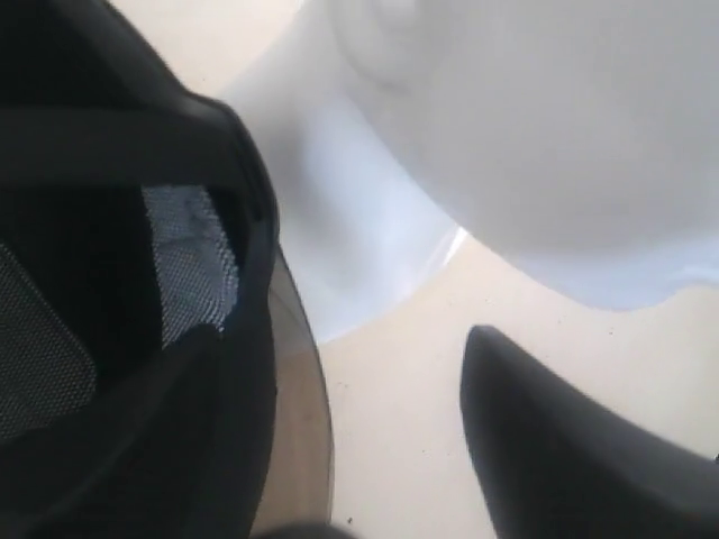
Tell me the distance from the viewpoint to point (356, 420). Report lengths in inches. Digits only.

12.4

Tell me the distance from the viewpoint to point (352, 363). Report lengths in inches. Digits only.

12.8

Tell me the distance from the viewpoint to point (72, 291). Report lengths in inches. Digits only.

10.0

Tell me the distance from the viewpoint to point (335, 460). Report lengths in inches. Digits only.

12.0

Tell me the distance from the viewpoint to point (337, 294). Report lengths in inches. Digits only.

12.8

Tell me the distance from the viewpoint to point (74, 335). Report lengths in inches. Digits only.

9.9

